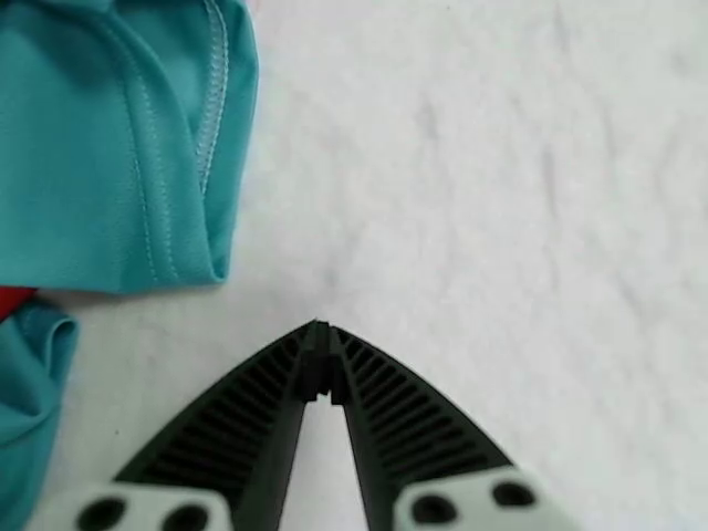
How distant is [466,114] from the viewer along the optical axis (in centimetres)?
14.9

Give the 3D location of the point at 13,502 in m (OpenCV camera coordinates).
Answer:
(-0.096, 0.067, 0.140)

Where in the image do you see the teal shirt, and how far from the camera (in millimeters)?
(100, 143), 139 millimeters

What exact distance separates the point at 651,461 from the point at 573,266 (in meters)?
0.056

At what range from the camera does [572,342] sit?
140 millimetres

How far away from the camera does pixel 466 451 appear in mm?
87

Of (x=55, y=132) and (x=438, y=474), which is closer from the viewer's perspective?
(x=438, y=474)

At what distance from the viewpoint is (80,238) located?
0.445 feet

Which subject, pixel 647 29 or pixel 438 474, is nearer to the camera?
pixel 438 474

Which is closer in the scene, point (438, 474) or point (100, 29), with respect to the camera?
point (438, 474)

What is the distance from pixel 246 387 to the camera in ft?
0.344

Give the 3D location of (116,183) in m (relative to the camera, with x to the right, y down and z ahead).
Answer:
(-0.066, -0.023, 0.140)

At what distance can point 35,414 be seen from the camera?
0.139m

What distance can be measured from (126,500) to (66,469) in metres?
0.090

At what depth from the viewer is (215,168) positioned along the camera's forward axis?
14.9cm

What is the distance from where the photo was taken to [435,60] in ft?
0.496

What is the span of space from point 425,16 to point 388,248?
0.072 meters

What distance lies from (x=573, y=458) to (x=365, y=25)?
0.139m
